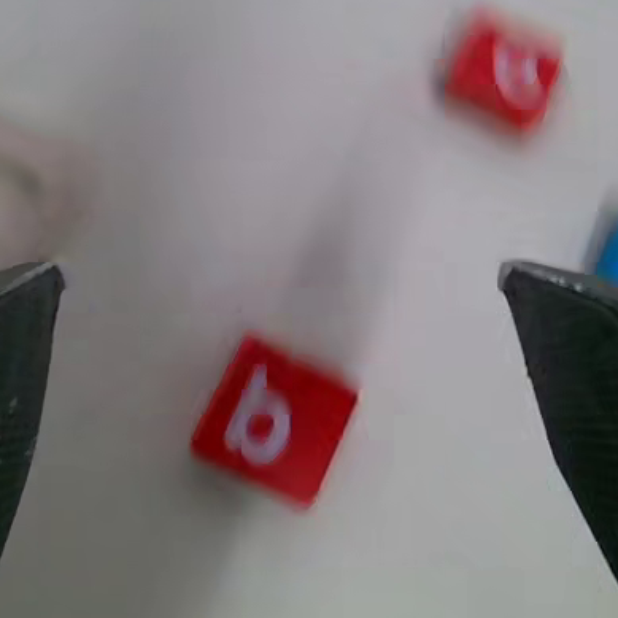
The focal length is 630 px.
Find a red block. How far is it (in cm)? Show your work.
Location: (270, 426)
Edge pixels: (216, 391), (334, 450)
Size in the image = √((334 − 216)² + (450 − 391)²) = 132 px
Physical size ≈ 3.0 cm
Distance = focal length × physical size / size in the image = 630 × 3.0 / 132 = 14.3 cm
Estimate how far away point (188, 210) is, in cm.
16.6
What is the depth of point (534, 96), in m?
0.18
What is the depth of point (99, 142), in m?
0.17
